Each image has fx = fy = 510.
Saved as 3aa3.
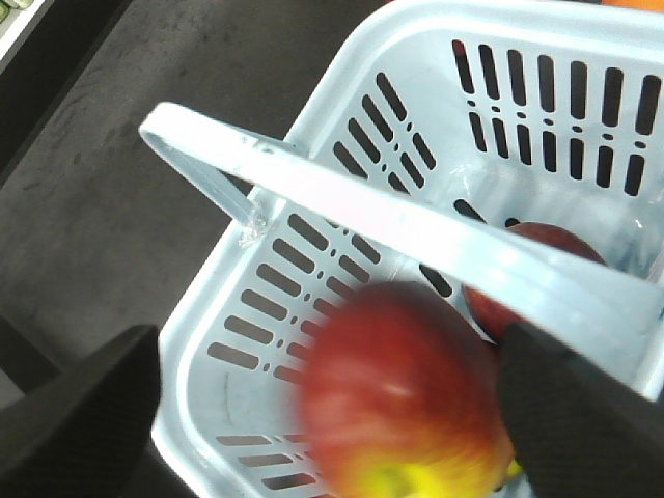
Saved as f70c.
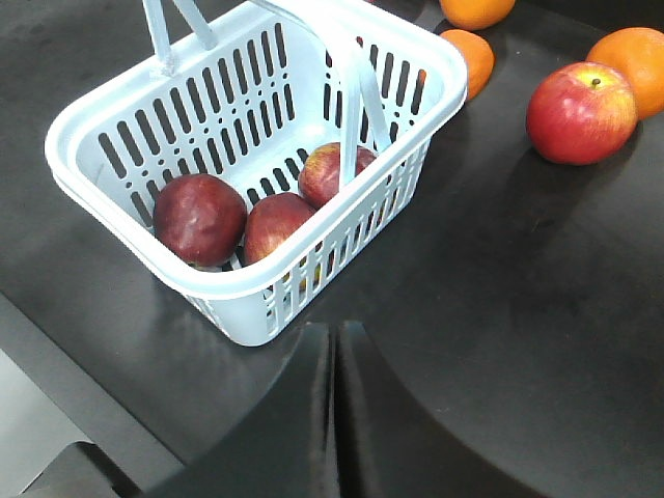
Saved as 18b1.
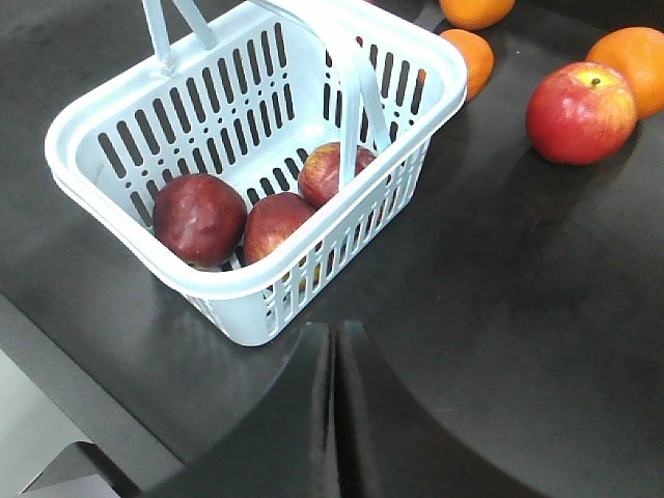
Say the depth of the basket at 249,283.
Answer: 28.2 cm
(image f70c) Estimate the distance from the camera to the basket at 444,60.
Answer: 39.3 cm
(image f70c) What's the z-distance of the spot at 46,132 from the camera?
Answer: 54.0 cm
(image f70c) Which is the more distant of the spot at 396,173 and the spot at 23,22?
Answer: The spot at 23,22
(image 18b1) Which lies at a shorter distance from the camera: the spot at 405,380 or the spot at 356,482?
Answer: The spot at 356,482
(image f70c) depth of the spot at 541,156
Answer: 51.6 cm
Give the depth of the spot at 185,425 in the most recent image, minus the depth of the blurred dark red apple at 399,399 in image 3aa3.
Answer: 20.0 cm
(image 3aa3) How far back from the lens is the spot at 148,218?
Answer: 60.1 cm
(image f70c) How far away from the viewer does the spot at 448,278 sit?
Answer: 44.3 cm
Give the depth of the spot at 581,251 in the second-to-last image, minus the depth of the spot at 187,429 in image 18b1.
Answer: 9.0 cm
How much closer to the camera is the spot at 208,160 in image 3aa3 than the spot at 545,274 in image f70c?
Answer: 28.8 cm
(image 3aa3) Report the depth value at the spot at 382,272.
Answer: 38.1 cm
